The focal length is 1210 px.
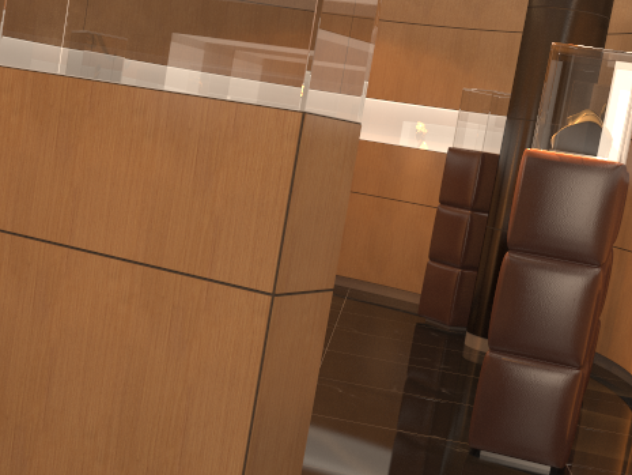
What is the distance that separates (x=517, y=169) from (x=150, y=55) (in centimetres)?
595

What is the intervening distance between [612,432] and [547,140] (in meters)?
2.13

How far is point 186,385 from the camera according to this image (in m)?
3.50

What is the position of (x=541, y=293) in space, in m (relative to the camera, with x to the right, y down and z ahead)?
(1.06, 0.26, 5.76)

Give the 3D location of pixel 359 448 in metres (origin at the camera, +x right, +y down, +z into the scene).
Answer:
(0.20, 0.98, 5.63)

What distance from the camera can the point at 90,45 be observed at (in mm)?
3650

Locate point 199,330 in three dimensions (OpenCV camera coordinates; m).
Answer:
(-0.34, 0.27, 3.48)

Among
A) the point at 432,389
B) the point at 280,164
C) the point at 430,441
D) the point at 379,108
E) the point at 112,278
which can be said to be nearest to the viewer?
the point at 280,164

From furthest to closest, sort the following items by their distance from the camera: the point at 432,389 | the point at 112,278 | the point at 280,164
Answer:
the point at 432,389
the point at 112,278
the point at 280,164

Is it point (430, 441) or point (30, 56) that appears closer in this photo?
point (30, 56)

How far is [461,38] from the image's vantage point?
1135 cm

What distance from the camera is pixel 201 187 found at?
3.48 meters

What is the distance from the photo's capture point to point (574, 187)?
18.7ft

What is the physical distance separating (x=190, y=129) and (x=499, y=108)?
686 centimetres

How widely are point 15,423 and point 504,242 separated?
595 cm

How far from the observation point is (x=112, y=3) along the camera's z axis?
3.61 meters

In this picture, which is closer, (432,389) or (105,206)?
(105,206)

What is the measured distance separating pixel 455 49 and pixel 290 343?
324 inches

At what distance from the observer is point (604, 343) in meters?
9.45

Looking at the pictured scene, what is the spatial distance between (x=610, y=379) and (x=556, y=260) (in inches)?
140

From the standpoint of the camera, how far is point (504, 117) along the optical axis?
33.1 ft

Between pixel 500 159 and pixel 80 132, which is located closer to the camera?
pixel 80 132

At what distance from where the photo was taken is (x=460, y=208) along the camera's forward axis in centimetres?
1017
